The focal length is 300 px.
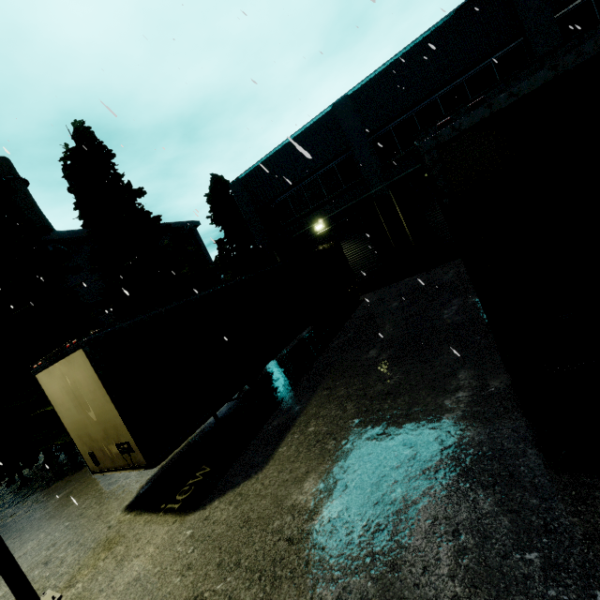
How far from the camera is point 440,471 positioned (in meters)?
3.76

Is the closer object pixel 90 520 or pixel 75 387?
pixel 75 387

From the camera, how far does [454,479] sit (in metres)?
3.56

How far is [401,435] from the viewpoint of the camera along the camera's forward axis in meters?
4.71

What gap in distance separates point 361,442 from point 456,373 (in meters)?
2.24

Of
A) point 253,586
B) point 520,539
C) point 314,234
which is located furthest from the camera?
point 314,234

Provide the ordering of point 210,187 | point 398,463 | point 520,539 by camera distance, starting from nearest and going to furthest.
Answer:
point 520,539 → point 398,463 → point 210,187

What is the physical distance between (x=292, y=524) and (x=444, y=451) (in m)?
2.27

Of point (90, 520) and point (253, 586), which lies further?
point (90, 520)

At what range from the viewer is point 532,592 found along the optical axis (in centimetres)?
233

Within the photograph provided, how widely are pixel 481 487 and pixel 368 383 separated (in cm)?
358

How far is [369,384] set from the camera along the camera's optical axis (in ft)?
22.3

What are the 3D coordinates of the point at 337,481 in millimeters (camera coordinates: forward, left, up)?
(4398, -557, -2660)

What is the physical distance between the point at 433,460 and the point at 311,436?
2.52 meters

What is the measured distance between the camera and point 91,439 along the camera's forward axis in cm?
574

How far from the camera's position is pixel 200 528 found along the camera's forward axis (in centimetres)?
481

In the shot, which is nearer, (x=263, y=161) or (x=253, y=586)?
(x=253, y=586)

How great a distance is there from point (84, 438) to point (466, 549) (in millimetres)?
6515

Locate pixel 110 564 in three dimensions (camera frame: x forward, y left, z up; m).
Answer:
(4.98, 3.15, -4.40)

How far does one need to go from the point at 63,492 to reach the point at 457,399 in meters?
11.8

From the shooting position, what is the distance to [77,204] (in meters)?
13.9

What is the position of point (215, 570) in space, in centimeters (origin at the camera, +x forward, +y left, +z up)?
(390, 110, -351)

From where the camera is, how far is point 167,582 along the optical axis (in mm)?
4066
